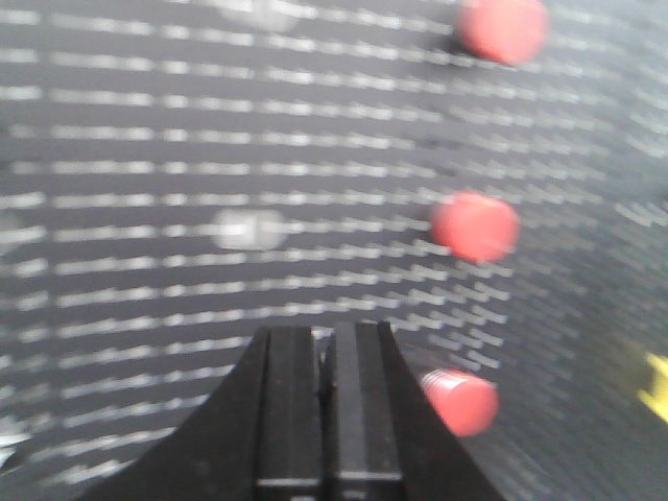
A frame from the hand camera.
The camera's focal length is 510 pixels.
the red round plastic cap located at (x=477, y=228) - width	38 millimetres
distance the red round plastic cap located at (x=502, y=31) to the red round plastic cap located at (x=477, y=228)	110 millimetres
